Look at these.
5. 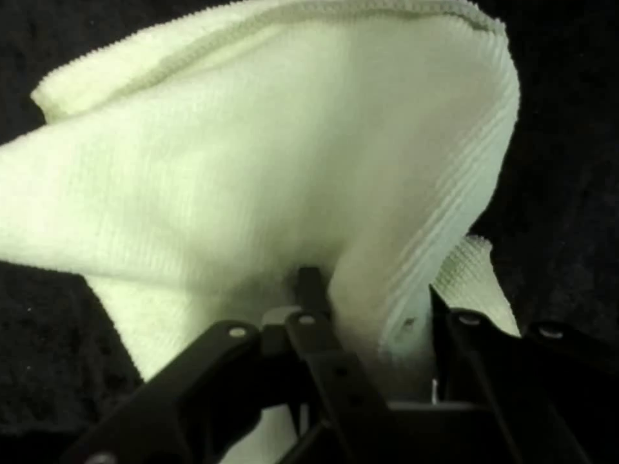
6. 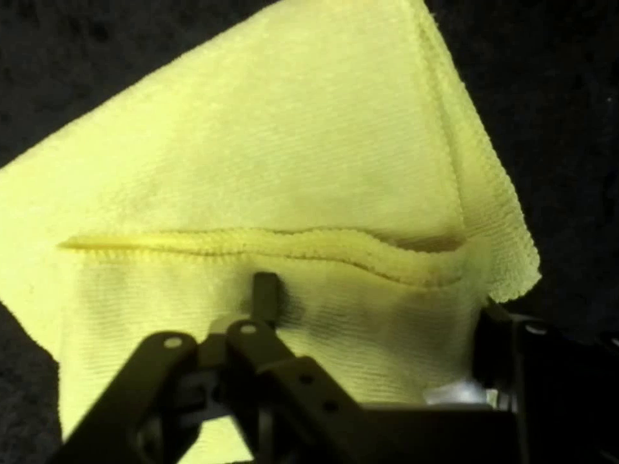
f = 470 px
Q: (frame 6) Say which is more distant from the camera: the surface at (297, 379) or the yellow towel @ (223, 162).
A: the yellow towel @ (223, 162)
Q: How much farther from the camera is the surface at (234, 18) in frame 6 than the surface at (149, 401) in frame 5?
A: 5.8 cm
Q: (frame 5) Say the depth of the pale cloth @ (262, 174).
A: 15.3 cm
